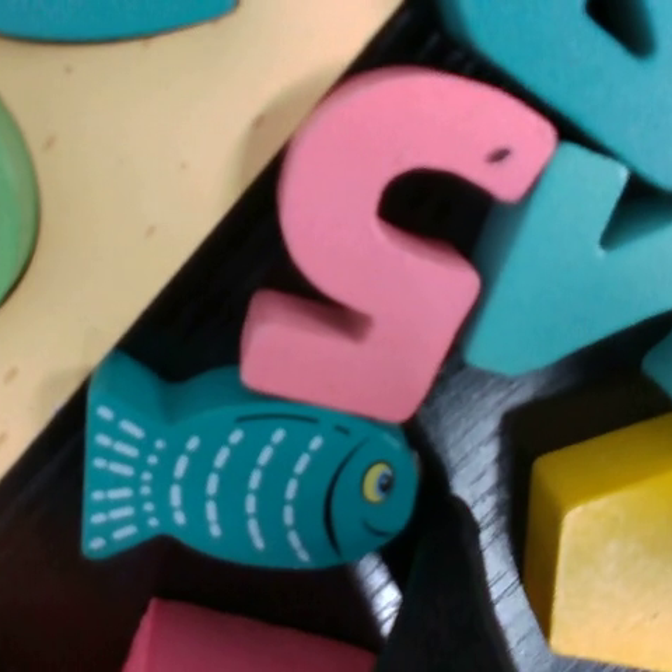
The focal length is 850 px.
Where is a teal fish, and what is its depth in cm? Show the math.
Pixel: (238, 482)
Edge pixels: (85, 454), (418, 470)
Size in the image = √((418 − 85)² + (470 − 454)²) = 333 px
Real size ≈ 3.7 cm
Distance = focal length × real size ÷ size in the image = 850 × 3.7 ÷ 333 = 9.4 cm
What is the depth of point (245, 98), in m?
0.08
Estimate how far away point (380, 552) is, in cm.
11.2
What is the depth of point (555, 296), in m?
0.09
